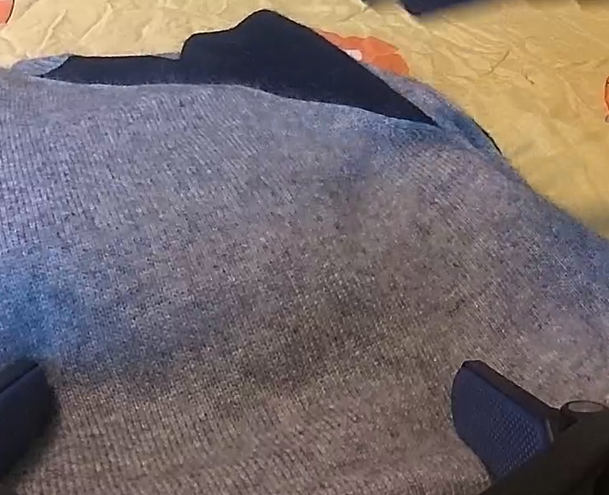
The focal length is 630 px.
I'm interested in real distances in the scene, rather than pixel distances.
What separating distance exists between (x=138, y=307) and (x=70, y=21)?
1.149ft

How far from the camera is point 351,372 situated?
0.448 feet

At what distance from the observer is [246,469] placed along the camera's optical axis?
121mm

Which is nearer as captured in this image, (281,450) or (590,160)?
(281,450)

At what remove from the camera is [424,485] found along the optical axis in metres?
0.121

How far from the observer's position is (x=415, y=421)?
0.130m

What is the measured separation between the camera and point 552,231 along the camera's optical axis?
0.555 ft

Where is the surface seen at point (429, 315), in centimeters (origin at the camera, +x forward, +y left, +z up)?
(14.7, -3.0, -1.6)

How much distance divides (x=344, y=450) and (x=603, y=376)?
0.066 meters

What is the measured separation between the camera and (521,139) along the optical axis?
0.294m

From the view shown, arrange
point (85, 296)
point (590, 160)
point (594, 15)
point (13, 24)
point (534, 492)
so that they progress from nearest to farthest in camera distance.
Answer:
point (534, 492) < point (85, 296) < point (590, 160) < point (13, 24) < point (594, 15)

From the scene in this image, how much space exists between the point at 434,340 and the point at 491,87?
0.809 feet

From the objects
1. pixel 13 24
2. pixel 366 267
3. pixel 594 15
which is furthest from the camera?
pixel 594 15

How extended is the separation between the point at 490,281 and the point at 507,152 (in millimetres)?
146

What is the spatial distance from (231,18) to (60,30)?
12.3 cm

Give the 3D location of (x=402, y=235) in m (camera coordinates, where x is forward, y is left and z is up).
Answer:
(0.164, -0.026, 0.003)

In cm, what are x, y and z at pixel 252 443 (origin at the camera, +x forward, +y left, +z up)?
(12.4, 1.0, -4.0)

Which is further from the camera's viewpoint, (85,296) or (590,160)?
(590,160)

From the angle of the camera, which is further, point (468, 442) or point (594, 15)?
point (594, 15)

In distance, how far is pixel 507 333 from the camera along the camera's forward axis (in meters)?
0.145

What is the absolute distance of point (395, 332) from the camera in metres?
0.144

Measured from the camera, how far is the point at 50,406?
122 mm

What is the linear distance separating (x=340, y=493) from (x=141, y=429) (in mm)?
43
